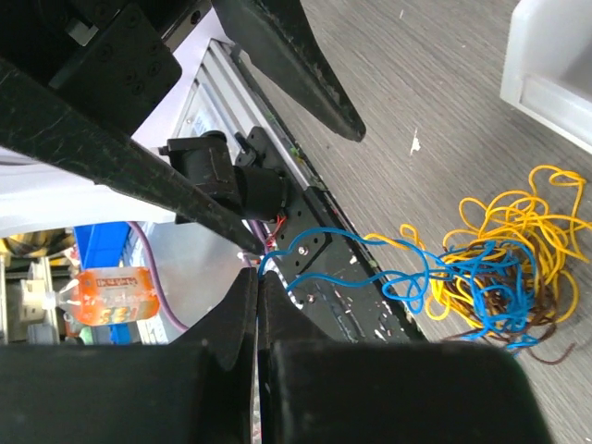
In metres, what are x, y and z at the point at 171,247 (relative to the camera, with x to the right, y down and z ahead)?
(-0.236, 0.048, 0.740)

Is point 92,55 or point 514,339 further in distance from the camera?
point 514,339

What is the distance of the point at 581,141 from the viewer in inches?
9.46

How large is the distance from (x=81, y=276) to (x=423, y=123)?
61.4 centimetres

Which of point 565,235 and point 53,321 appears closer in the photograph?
point 565,235

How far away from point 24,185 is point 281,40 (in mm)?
304

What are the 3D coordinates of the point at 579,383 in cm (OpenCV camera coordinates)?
(18.0, 10.3, 26.5)

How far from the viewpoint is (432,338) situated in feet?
1.123

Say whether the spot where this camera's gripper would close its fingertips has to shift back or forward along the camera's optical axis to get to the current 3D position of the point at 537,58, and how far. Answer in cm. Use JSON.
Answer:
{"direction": "forward", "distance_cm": 9.9}

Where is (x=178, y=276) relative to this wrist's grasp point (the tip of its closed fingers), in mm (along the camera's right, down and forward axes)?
(-201, 79, 566)

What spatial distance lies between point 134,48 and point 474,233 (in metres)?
0.272

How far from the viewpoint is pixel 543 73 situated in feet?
0.826

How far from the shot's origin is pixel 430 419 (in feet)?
0.100

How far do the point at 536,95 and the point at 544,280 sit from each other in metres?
0.117

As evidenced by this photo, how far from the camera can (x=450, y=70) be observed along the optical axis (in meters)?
0.334

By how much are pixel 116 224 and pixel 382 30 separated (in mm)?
734

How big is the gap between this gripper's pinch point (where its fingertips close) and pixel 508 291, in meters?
0.197

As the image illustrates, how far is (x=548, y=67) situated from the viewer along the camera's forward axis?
26.1cm

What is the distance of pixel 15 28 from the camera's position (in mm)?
112

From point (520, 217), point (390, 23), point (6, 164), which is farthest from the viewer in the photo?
point (390, 23)

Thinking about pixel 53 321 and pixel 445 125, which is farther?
pixel 53 321

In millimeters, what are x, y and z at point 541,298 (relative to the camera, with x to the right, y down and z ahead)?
(159, 50, 270)

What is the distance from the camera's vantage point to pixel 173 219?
1.321 ft

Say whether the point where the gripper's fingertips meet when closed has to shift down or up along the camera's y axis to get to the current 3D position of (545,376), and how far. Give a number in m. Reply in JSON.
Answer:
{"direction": "down", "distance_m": 0.084}

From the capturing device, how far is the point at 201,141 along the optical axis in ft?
1.303

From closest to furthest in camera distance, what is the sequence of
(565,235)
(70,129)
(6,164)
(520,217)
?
(70,129) → (565,235) → (520,217) → (6,164)

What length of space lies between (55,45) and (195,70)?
1.940ft
